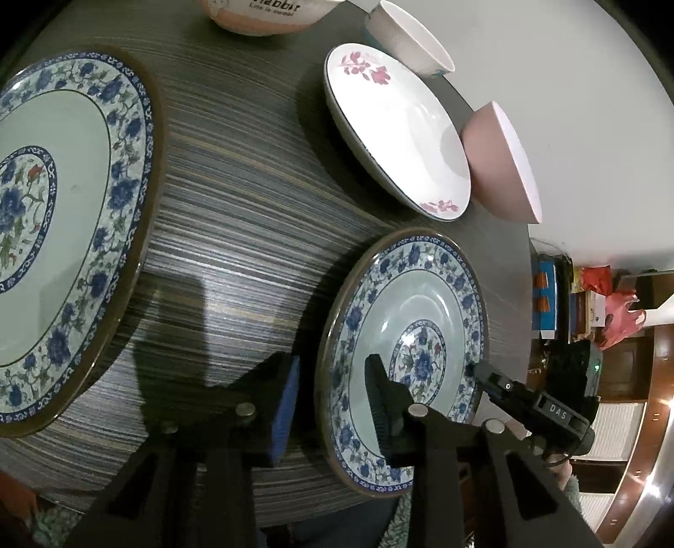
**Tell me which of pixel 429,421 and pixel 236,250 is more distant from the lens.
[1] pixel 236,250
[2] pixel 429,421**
1

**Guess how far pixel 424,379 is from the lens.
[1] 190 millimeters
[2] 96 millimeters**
1

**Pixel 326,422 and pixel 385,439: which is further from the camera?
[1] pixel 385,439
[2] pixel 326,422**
2

